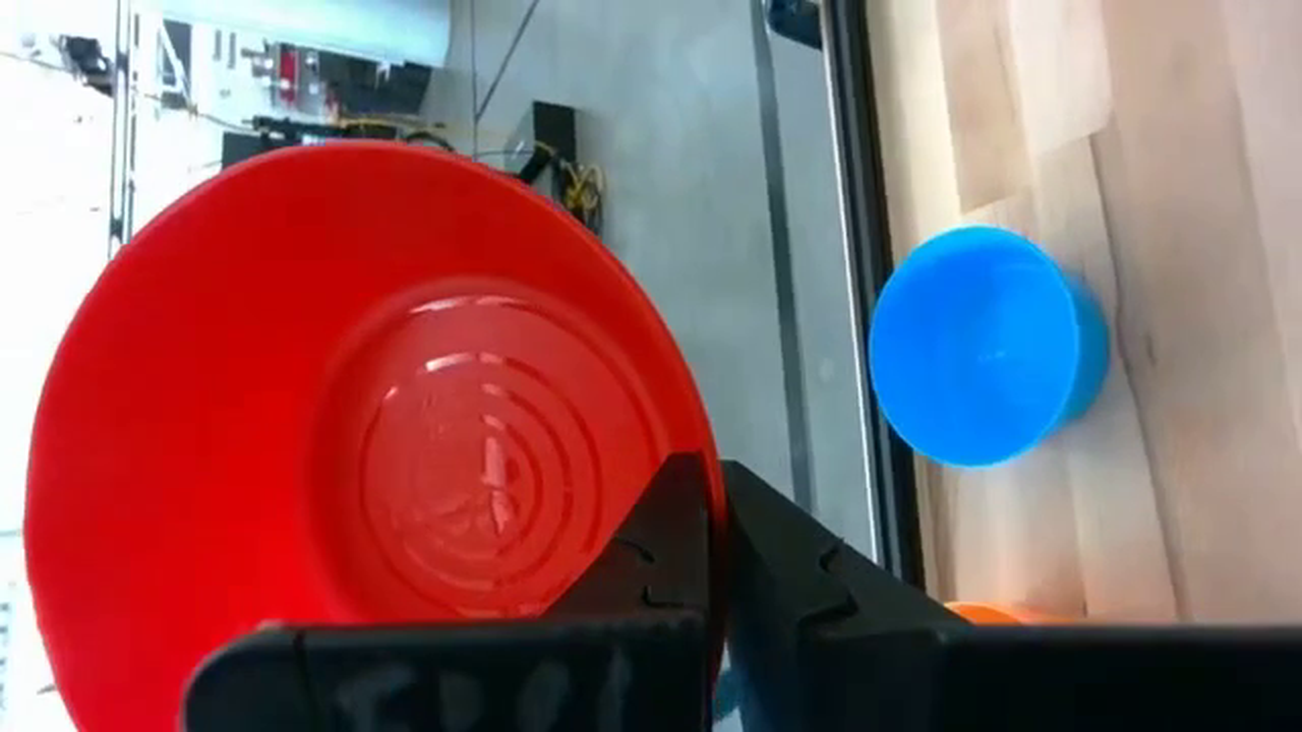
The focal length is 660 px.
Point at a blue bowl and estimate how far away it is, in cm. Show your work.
Position in the image: (987, 338)
Edge pixels: (883, 410), (1075, 279)
Apparent size = √((1075 - 883)² + (410 - 279)²) = 232 px
Actual size ≈ 11.8 cm
Distance = focal length · actual size / apparent size = 660 · 11.8 / 232 = 33.6 cm
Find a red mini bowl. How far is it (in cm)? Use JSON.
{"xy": [369, 413], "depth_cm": 14.1}
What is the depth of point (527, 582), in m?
0.14
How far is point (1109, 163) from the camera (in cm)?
30.7
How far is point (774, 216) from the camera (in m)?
1.88
